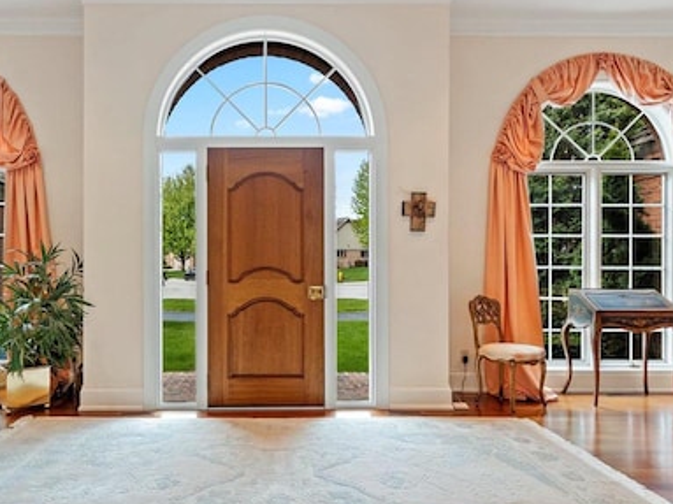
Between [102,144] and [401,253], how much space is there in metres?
2.50

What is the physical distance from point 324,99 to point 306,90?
161 mm

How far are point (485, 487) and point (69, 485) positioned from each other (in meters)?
2.17

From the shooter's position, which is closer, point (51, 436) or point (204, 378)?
point (51, 436)

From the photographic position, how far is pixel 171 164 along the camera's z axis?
15.7 ft

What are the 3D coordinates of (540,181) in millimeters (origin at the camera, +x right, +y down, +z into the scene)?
(1849, -646, 5815)

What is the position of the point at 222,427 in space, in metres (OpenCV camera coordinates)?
(-0.80, 1.23, 4.15)

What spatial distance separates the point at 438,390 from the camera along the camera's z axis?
16.0 ft

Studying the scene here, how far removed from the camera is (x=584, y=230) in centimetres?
586

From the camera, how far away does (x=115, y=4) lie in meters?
4.54

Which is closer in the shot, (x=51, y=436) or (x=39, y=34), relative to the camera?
(x=51, y=436)

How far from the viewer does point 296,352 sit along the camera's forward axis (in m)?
4.79

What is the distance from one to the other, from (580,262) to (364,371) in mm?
2278

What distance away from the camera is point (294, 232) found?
480 centimetres

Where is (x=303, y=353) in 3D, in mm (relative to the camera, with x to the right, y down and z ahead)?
(-277, 811, 4797)

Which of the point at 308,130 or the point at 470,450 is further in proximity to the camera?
the point at 308,130

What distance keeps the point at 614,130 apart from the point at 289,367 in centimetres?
372

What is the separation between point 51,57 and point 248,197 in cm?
224

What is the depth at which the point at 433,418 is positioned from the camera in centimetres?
455

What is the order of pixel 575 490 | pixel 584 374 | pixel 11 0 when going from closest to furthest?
pixel 575 490 < pixel 11 0 < pixel 584 374

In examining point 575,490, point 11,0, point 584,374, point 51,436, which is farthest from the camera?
point 584,374

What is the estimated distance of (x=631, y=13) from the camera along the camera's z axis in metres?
5.49

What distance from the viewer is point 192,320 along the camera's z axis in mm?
4767
